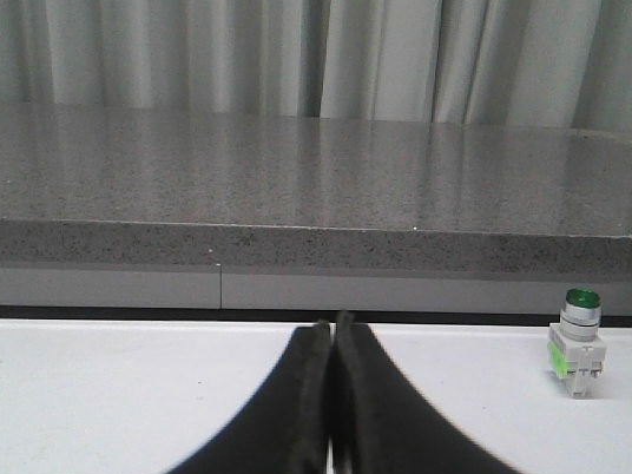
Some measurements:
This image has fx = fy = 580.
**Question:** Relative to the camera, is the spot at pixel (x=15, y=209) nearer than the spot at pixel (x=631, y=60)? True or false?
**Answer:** true

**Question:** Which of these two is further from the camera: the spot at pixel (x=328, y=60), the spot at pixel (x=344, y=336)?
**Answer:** spot at pixel (x=328, y=60)

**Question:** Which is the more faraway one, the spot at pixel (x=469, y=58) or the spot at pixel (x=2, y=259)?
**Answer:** spot at pixel (x=469, y=58)

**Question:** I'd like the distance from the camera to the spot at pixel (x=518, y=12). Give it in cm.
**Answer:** 108.8

